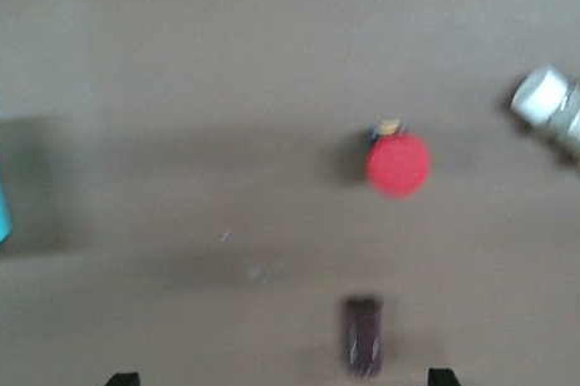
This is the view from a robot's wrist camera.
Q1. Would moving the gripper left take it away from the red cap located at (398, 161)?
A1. Yep.

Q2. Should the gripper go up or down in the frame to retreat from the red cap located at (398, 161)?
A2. Down.

